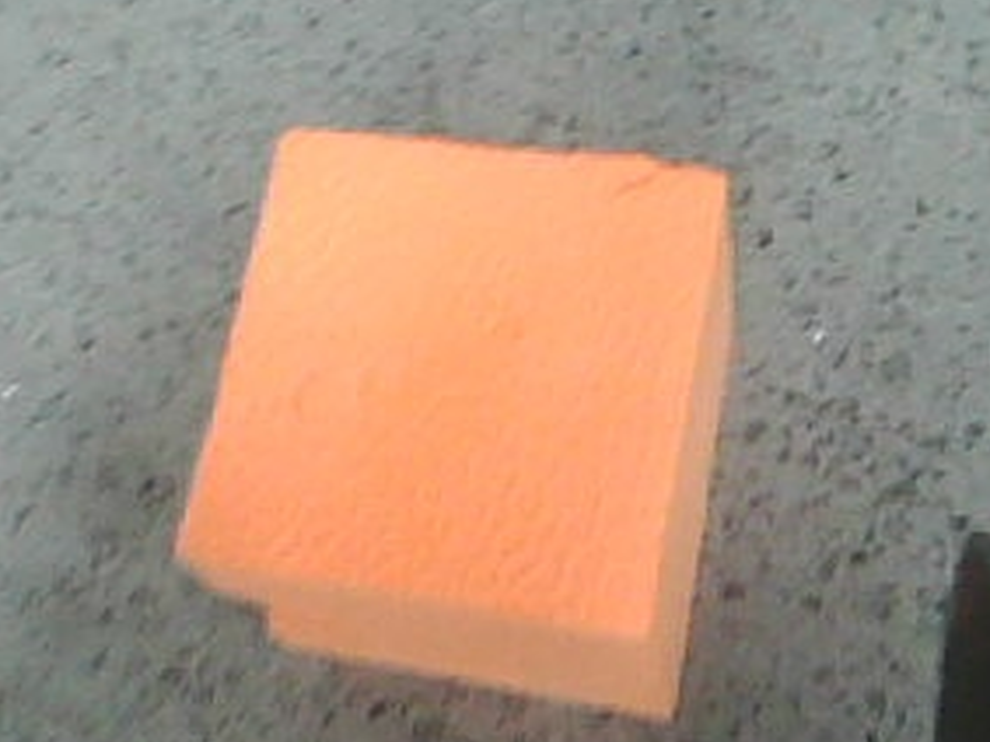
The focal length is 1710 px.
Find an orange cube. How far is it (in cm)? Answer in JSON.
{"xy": [453, 470], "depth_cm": 20.5}
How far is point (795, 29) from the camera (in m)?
0.287
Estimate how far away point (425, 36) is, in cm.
30.1
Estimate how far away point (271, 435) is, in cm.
21.1
